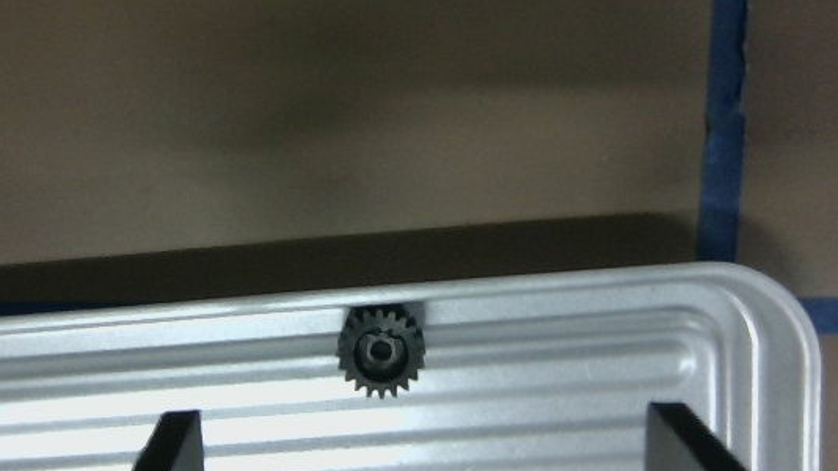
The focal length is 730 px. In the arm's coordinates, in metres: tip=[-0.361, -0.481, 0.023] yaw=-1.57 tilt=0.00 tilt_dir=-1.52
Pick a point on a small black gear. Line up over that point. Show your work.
Small black gear: pixel (382, 346)
Where the gripper would land: (414, 393)
Offset right in the picture ≈ -0.008 m
Offset up in the picture ≈ 0.011 m
Picture right, in the arm's axes = (cos(yaw), sin(yaw)) = (cos(-1.57), sin(-1.57)) = (0.001, -1.000)
Picture up, in the arm's axes = (-sin(yaw), cos(yaw)) = (1.000, 0.001)
Move = offset right * picture right + offset up * picture up = -0.008 * (0.001, -1.000) + 0.011 * (1.000, 0.001) = (0.011, 0.008) m
Goal = tip + move = (-0.361, -0.481) + (0.011, 0.008) = (-0.350, -0.473) m
Distance to move = sqrt(0.011^2 + 0.008^2) = 0.014 m
Lined up to begin with (within 0.02 m)? 0.014 < 0.02, so yes
